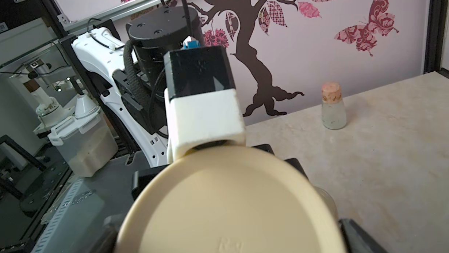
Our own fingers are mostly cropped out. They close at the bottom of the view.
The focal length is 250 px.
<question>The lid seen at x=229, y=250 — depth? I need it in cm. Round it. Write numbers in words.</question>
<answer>Eight centimetres</answer>
